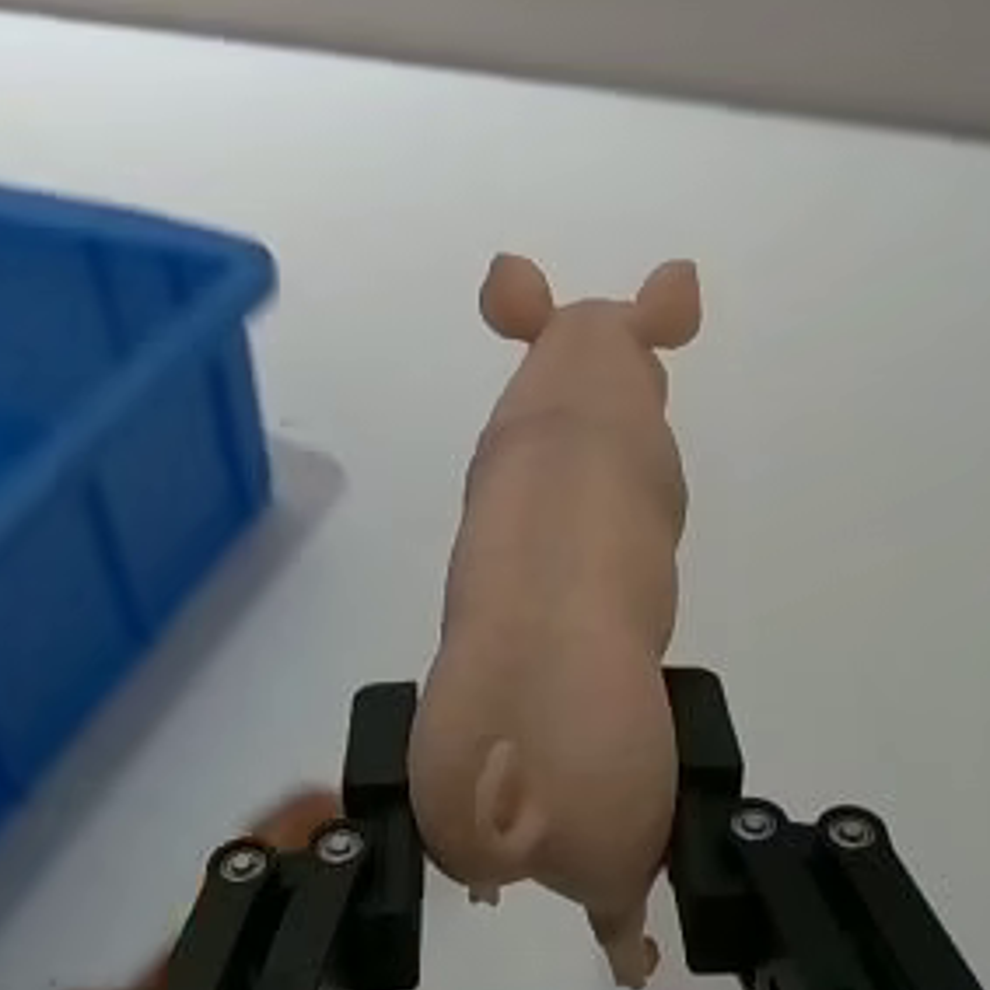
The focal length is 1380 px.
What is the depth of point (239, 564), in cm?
34.6
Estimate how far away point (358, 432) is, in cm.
38.7
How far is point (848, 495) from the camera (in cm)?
35.6
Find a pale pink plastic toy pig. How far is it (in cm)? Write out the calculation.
Position in the image: (571, 529)
Endpoints: (446, 611), (673, 623)
Size in the image = √((673 − 446)² + (623 − 611)²) = 227 px
Real size ≈ 2.7 cm
Depth = focal length × real size ÷ size in the image = 1380 × 2.7 ÷ 227 = 16.4 cm
